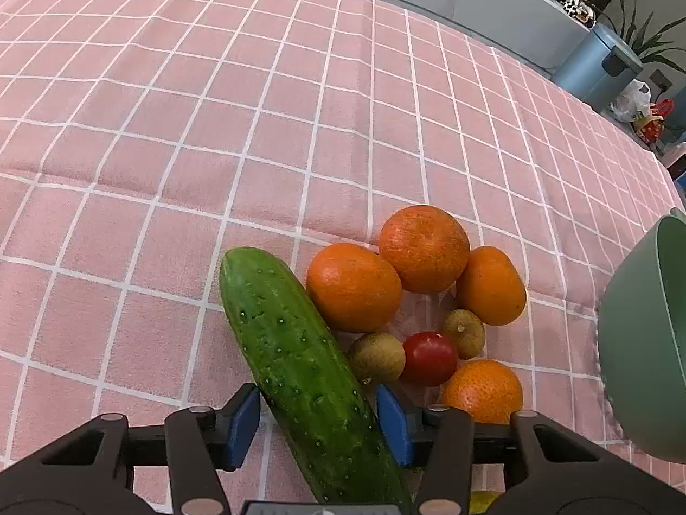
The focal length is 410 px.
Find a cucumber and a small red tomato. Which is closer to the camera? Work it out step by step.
Cucumber: pixel (300, 369), depth ~ 15.1 cm
Small red tomato: pixel (430, 353), depth ~ 18.4 cm
Compare the depths: 15.1 < 18.4
Closer: cucumber
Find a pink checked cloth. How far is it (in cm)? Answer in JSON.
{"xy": [96, 125], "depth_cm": 20.7}
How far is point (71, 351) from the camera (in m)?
0.158
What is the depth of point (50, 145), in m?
0.192
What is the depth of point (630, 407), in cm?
20.2
